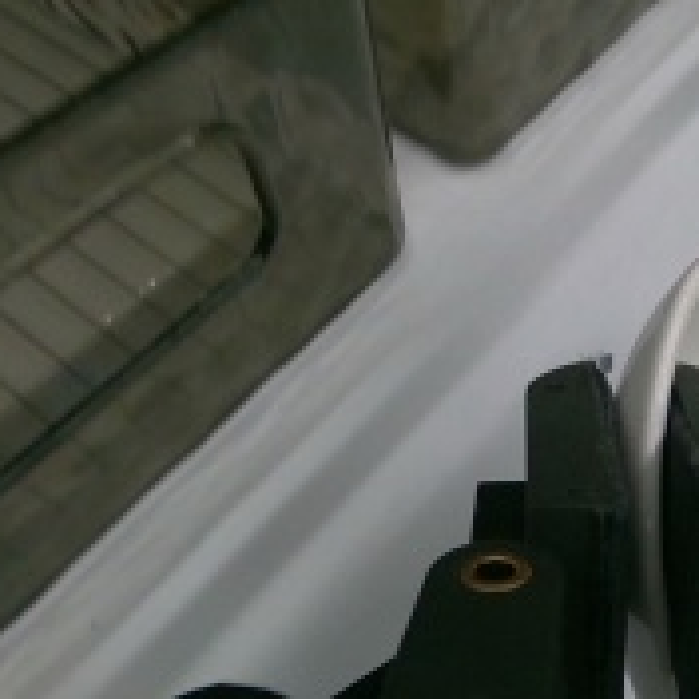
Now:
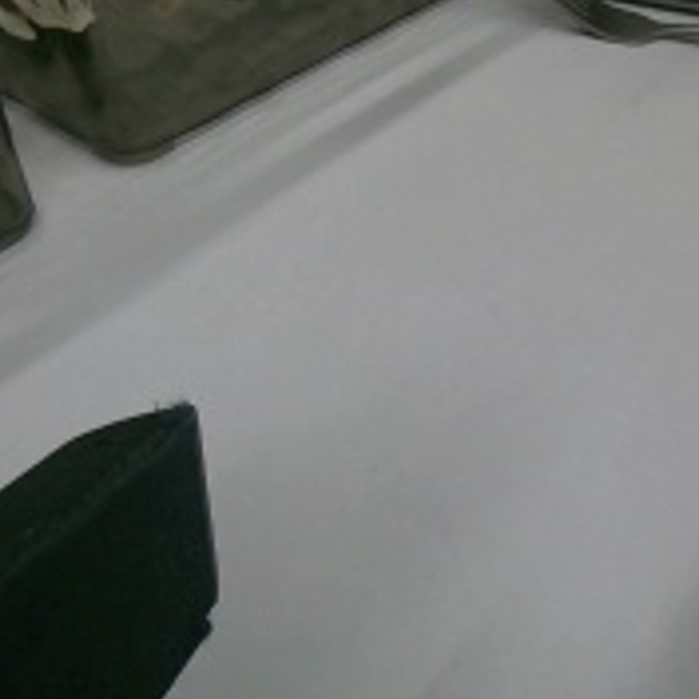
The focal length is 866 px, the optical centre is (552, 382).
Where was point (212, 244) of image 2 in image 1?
[571, 253]
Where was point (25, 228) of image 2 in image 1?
[399, 249]
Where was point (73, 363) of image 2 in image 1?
[475, 396]
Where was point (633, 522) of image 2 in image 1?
out of view
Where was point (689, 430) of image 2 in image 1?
out of view
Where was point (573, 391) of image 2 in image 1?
out of view
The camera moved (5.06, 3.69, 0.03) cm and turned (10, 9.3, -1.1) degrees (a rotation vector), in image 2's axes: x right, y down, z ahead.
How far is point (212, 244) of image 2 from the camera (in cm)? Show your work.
Match in image 1: (571, 253)
Lens distortion: small
Without the rotation = (571, 253) rotated by (-10, -9.3, 1.1) degrees = (431, 404)
Disparity in x = 431 − 212 = 219 px
Pixels from centre = 431 − 552 = -121 px
Depth = (focal length × move right − pixels from centre × move ahead) ÷ disparity = (866 × 5.06 − (-121) × 0.03) ÷ 219 = (4381.96 − (-3.63)) ÷ 219 = 4385.59 ÷ 219 = 20.0 cm
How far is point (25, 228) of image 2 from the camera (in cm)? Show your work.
Match in image 1: (399, 249)
Lens distortion: small
Without the rotation = (399, 249) rotated by (-10, -9.3, 1.1) degrees = (252, 395)
Disparity in x = 252 − 25 = 227 px
Pixels from centre = 252 − 552 = -300 px
Depth = (focal length × move right − pixels from centre × move ahead) ÷ disparity = (866 × 5.06 − (-300) × 0.03) ÷ 227 = (4381.96 − (-9)) ÷ 227 = 4390.96 ÷ 227 = 19.3 cm
